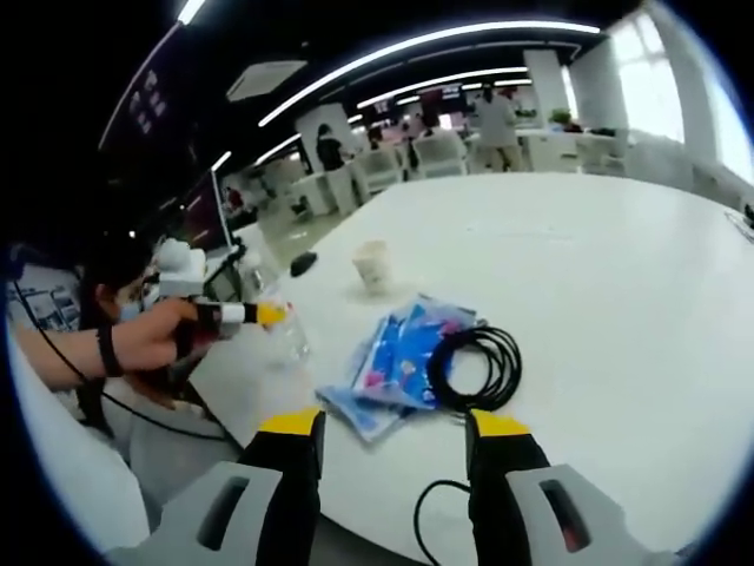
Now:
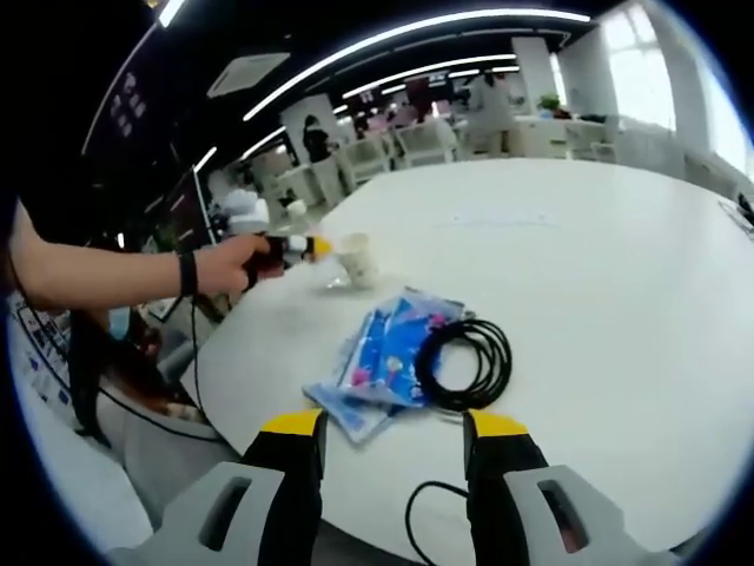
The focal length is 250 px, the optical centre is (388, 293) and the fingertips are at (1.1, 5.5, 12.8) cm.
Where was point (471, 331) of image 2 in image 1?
[483, 338]
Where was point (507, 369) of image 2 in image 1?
[516, 375]
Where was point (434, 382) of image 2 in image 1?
[446, 386]
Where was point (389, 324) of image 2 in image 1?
[403, 330]
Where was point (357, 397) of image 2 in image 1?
[370, 399]
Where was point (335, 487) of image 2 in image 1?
[345, 486]
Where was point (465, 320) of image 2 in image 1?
[477, 327]
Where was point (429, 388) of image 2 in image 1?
[441, 391]
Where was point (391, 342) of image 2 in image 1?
[405, 347]
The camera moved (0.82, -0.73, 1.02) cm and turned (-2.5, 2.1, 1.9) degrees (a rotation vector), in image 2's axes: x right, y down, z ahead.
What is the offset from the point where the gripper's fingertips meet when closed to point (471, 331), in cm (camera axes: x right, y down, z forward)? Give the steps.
Match in image 1: (483, 338)
Lens distortion: small
Without the rotation = (483, 338) rotated by (2.5, -2.1, -1.9) degrees = (473, 323)
Parallax in y = 323 - 331 = -8 px, too small to triangulate
Depth by eye ≈ 28.4 cm
Right of the camera ≈ 9.9 cm
Down from the camera ≈ 4.6 cm
Offset = (right, down, depth) - fingertips = (9.9, 4.6, 28.4) - (1.1, 5.5, 12.8) = (8.8, -0.9, 15.6) cm
Between the fingers? no
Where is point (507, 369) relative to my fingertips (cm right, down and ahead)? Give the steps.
Match in image 1: (516, 375)
Lens distortion: too large to triangulate
Depth by eye ≈ 22.9 cm
Right of the camera ≈ 12.2 cm
Down from the camera ≈ 7.9 cm
Offset = (right, down, depth) - fingertips = (12.2, 7.9, 22.9) - (1.1, 5.5, 12.8) = (11.1, 2.4, 10.1) cm
Between the fingers? no
